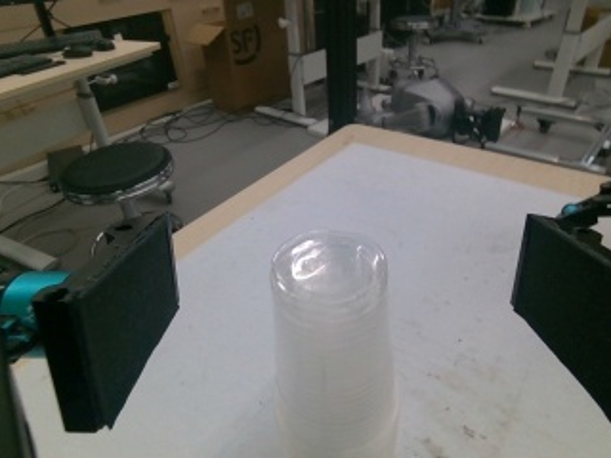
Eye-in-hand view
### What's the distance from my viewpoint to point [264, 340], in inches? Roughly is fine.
15

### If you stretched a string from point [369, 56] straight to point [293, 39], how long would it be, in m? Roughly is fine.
0.68

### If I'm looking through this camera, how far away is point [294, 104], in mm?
2391

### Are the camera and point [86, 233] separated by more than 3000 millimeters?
no

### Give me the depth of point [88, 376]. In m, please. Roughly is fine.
0.07

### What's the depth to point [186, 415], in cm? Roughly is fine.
32

